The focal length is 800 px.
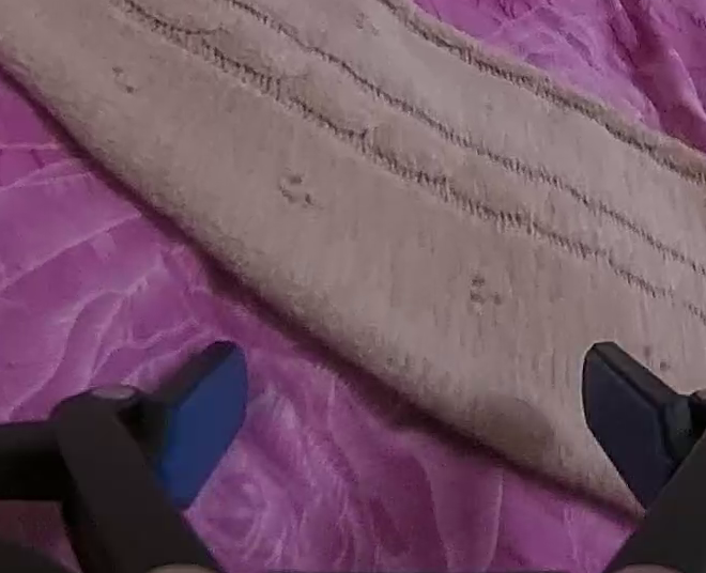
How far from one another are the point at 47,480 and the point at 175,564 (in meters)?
0.035

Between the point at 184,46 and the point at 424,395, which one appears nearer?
the point at 424,395

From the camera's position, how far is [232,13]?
0.200 m

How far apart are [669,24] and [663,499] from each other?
28.2 centimetres

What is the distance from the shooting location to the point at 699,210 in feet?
0.787

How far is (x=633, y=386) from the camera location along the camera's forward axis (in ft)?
0.384

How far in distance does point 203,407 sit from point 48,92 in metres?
0.094

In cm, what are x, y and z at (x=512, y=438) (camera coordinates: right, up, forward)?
(3.4, -3.4, 17.0)

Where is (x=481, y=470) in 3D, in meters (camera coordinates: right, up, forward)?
(0.027, -0.041, 0.168)

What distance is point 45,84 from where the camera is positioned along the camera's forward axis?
170 millimetres

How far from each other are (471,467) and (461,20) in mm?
159

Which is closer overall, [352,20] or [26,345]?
[26,345]

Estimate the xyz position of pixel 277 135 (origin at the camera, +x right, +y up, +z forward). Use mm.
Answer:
(-18, 36, 188)

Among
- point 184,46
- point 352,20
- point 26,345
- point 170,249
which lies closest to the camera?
point 26,345

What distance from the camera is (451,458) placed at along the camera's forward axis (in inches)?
6.65

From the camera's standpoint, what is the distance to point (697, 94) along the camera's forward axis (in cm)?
28.6

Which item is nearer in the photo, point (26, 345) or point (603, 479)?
point (26, 345)

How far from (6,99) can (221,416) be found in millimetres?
97

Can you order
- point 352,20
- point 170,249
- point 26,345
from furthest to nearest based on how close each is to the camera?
1. point 352,20
2. point 170,249
3. point 26,345

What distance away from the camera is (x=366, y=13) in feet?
0.738

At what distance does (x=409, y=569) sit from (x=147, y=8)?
147 mm

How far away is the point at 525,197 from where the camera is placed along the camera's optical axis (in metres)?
0.208

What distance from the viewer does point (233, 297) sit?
17.0 centimetres
